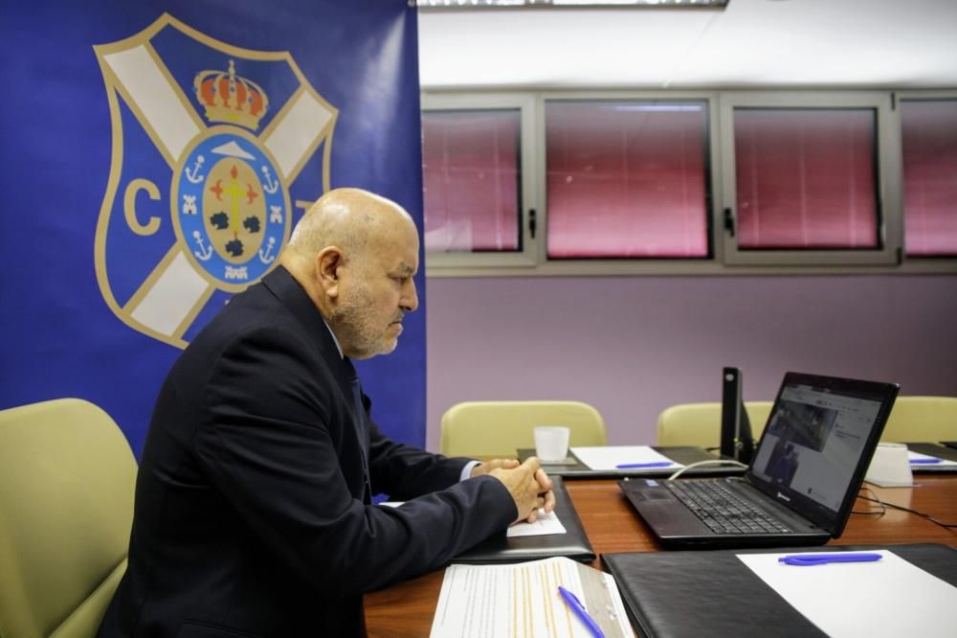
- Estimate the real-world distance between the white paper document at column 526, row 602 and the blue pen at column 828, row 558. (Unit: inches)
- They're about 16.0 in apart.
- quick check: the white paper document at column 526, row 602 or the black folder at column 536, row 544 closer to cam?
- The white paper document is closer.
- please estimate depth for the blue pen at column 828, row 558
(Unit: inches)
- 34.7 in.
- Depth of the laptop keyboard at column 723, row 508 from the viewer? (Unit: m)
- 1.087 m.
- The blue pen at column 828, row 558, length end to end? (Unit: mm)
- around 132 mm
